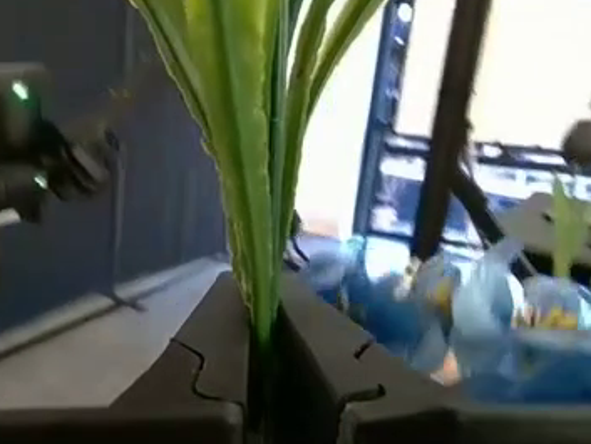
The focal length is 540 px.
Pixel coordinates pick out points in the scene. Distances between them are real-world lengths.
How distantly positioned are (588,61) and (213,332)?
335.6cm

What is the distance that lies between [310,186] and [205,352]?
3.682m

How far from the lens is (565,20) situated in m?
2.961

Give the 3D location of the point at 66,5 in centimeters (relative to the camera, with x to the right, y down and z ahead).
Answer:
(-84.5, -79.9, 187.0)

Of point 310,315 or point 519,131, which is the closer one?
point 310,315

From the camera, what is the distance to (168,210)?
109.85 inches

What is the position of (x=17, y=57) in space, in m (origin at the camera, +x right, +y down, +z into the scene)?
(-0.963, -0.570, 1.740)

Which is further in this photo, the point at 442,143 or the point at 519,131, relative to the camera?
the point at 519,131

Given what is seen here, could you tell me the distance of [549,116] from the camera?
10.077 ft

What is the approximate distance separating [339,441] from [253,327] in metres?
0.025

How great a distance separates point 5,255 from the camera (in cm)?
194.5

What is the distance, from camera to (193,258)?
313.3cm

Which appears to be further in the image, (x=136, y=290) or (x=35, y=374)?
(x=136, y=290)

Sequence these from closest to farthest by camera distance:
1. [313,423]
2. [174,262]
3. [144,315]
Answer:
[313,423] → [144,315] → [174,262]

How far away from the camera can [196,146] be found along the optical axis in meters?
2.863

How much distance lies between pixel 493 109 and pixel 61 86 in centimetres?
229.7

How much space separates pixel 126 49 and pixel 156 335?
4.097 feet

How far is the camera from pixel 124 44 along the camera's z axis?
218.4 centimetres

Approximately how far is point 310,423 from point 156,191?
8.838 ft

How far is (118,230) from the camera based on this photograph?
2.488m

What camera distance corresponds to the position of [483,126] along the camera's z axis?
3.185 metres

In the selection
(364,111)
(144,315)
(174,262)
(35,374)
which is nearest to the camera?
(35,374)

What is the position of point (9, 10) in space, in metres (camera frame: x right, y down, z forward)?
(-0.956, -0.708, 1.666)
